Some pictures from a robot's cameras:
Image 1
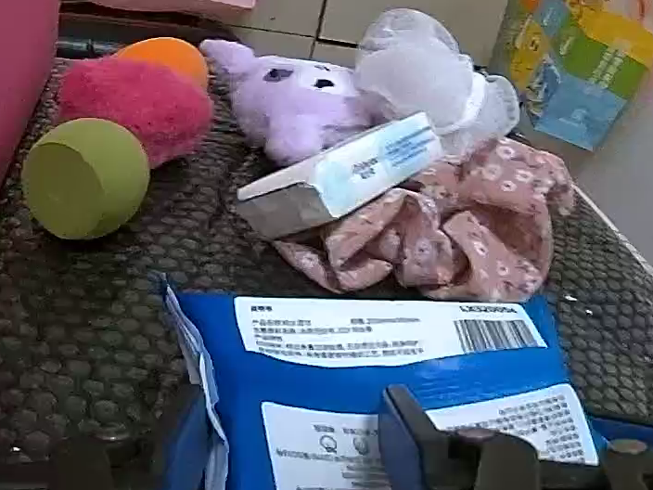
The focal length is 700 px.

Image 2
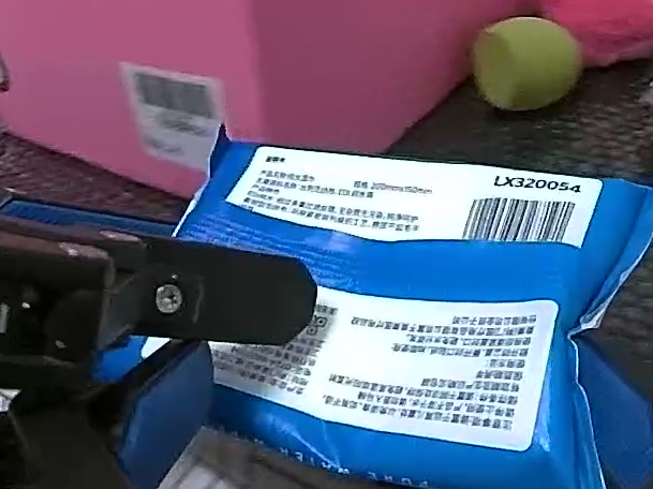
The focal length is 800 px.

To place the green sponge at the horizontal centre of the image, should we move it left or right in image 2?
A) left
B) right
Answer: A)
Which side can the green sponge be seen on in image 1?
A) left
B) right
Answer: A)
